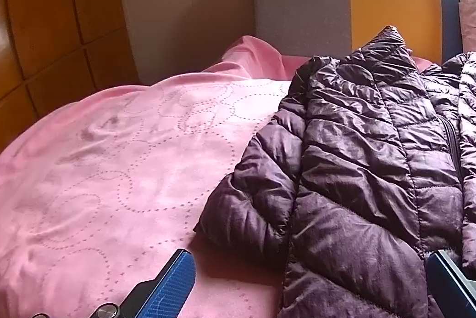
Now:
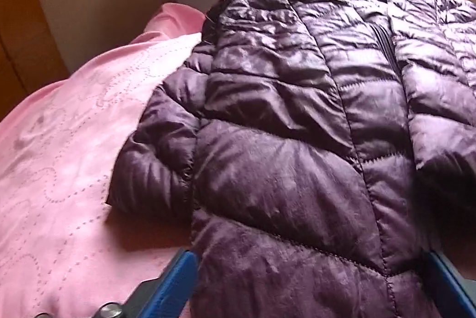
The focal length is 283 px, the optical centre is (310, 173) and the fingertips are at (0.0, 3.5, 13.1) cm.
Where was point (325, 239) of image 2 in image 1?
[391, 303]
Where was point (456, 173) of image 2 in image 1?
out of view
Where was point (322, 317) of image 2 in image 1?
out of view
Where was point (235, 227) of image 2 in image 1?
[327, 284]
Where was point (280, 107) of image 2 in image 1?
[370, 196]
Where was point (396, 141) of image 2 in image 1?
[450, 239]
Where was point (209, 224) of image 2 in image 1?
[304, 277]
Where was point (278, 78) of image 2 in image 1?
[369, 167]
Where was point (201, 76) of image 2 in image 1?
[295, 139]
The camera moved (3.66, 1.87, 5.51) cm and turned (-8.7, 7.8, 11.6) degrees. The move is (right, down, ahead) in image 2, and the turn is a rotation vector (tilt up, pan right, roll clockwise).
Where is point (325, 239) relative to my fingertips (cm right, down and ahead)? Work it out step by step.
Match in image 1: (391, 303)
Lens distortion: too large to triangulate
Depth ≈ 13.0 cm
Right of the camera = (x - centre x) * depth / focal length = (325 - 310) * 13.0 / 283 = 0.7 cm
Down from the camera = (y - centre y) * depth / focal length = (239 - 173) * 13.0 / 283 = 3.0 cm
From the fingertips = (right, down, depth) - fingertips = (0.7, 3.0, 13.0) - (0.0, 3.5, 13.1) = (0.7, -0.5, -0.1) cm
Between the fingers? yes
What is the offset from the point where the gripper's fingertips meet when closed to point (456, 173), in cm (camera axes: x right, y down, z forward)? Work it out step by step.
Match in image 1: out of view, so can't triangulate
Depth ≈ 12.3 cm
Right of the camera ≈ 7.0 cm
Down from the camera ≈ 0.0 cm
From the fingertips = (right, down, depth) - fingertips = (7.0, 0.0, 12.3) - (0.0, 3.5, 13.1) = (7.0, -3.5, -0.8) cm
Between the fingers? no
